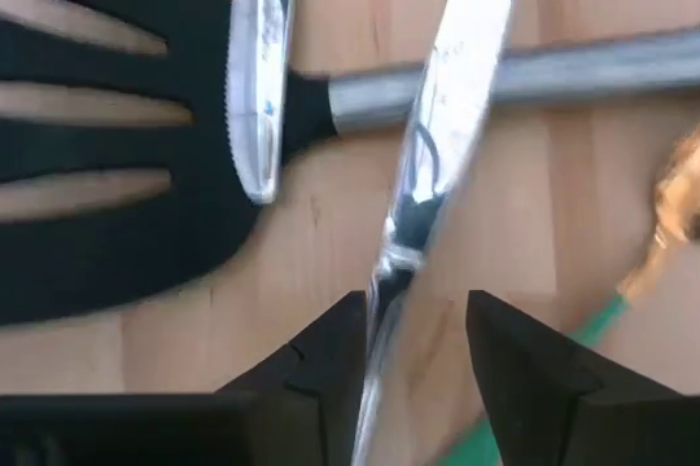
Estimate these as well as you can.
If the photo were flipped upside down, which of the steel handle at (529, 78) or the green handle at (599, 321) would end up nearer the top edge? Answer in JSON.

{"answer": "the green handle"}

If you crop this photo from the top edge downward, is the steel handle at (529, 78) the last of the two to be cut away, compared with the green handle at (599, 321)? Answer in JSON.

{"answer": "no"}

